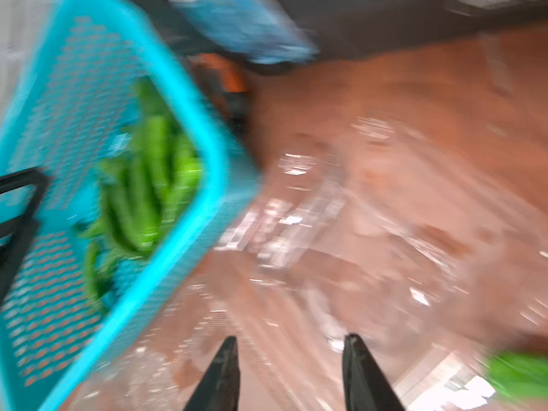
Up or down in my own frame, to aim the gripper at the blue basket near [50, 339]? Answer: down
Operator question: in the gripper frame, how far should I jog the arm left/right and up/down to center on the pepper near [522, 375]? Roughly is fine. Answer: right 13 cm / down 9 cm
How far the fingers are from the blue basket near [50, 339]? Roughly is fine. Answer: approx. 39 cm
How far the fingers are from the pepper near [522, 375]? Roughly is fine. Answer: approx. 17 cm
